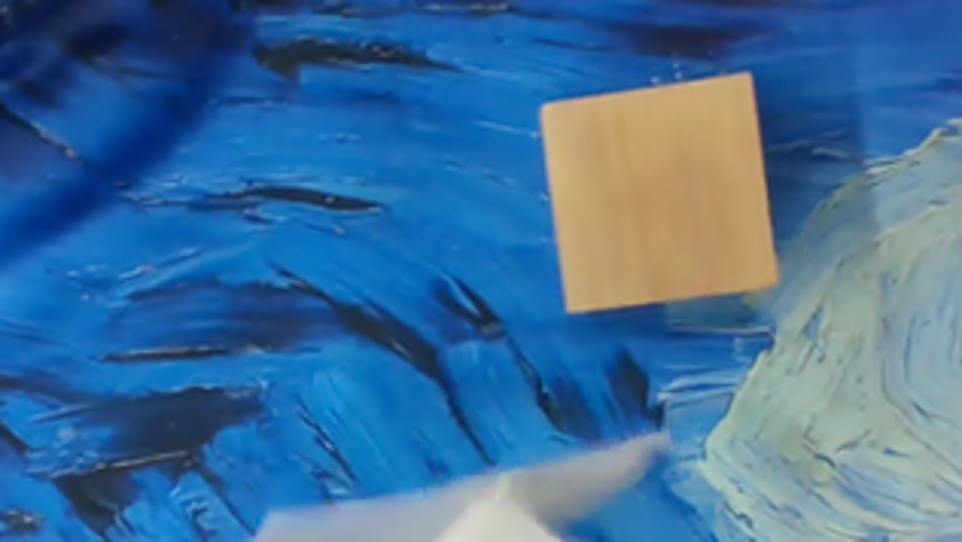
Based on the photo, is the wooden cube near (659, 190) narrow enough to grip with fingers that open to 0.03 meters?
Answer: no
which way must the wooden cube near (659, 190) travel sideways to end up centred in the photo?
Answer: left
